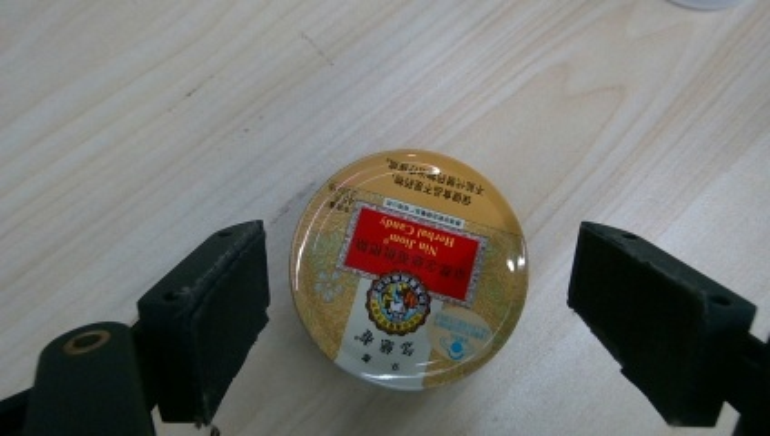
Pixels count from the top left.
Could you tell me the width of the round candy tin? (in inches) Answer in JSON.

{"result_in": 2.7}

